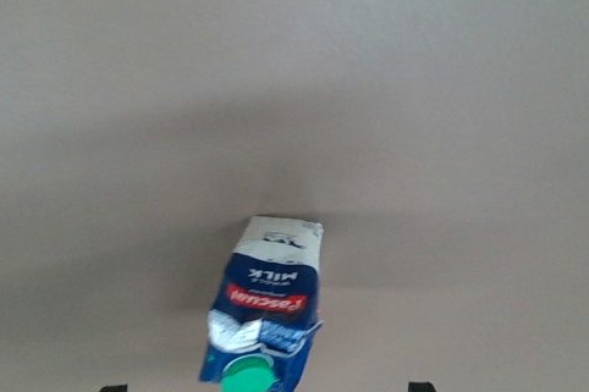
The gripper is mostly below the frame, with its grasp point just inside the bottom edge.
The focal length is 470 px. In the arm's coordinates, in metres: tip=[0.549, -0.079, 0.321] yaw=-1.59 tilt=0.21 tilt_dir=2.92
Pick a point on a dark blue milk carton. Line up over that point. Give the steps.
Dark blue milk carton: at (263, 318)
Spot straight below the gripper: (298, 176)
Gap right in the picture ≈ -0.017 m
Gap up in the picture ≈ -0.047 m
Picture right, in the arm's axes = (cos(yaw), sin(yaw)) = (cos(-1.59), sin(-1.59)) = (-0.019, -1.000)
Picture up, in the arm's axes = (-sin(yaw), cos(yaw)) = (1.000, -0.019)
Move = gap right * picture right + gap up * picture up = -0.017 * (-0.019, -1.000) + (-0.047) * (1.000, -0.019) = (-0.047, 0.018) m
New position = tip + move = (0.549, -0.079) + (-0.047, 0.018) = (0.502, -0.061) m
Length of the move = sqrt((-0.047)^2 + 0.018^2) = 0.050 m
Lined up already (within 0.02 m)? 0.050 >= 0.02, so no
